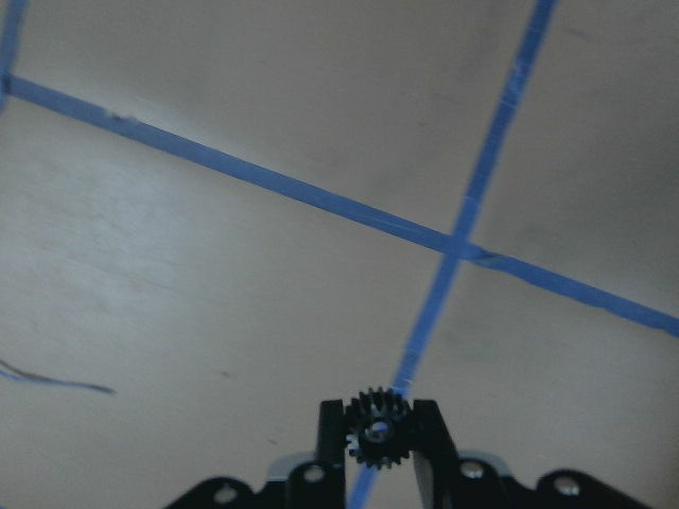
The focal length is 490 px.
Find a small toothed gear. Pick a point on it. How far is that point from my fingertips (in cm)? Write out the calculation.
Where the fingertips would meet: at (377, 432), depth ~ 16.0 cm
Small toothed gear: at (378, 416), depth ~ 14.0 cm
Ahead = object depth - fingertip depth = 14.0 - 16.0 = -2.0 cm
Right of the fingertips ~ -0.1 cm
Down from the fingertips ~ -1.2 cm
Distance = sqrt(ahead**2 + right**2 + down**2) = sqrt((-2.0)**2 + (-0.1)**2 + (-1.2)**2) = 2.3 cm
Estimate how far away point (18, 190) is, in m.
0.260
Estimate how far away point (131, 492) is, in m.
0.289
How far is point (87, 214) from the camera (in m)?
0.262
